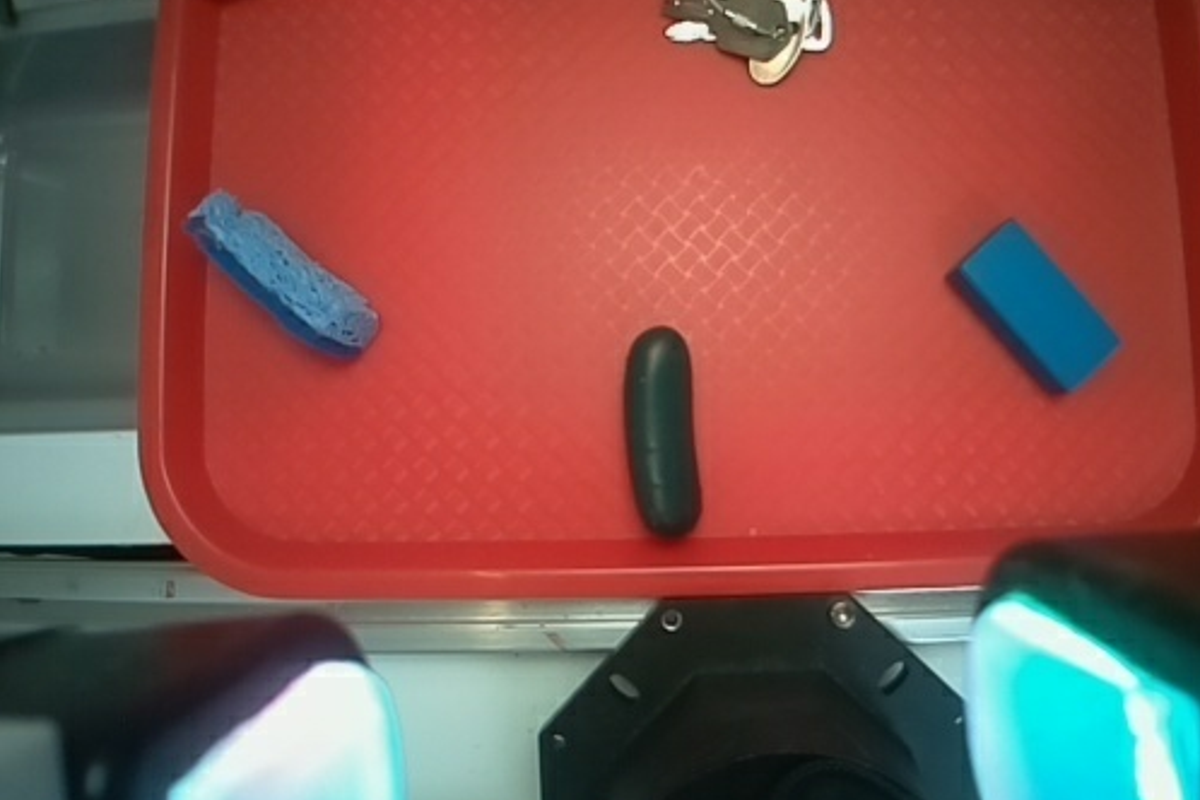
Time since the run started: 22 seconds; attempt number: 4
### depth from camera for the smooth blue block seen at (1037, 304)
11.3 inches.

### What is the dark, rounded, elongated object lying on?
It is lying on the red tray.

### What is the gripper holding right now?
Nothing

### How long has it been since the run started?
It has been 22 seconds since the run started.

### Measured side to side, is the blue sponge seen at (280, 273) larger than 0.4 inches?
Yep.

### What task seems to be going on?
Picking objects from a tray

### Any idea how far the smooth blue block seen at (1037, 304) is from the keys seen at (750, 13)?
6.1 inches.

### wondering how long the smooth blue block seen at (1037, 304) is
2.5 inches.

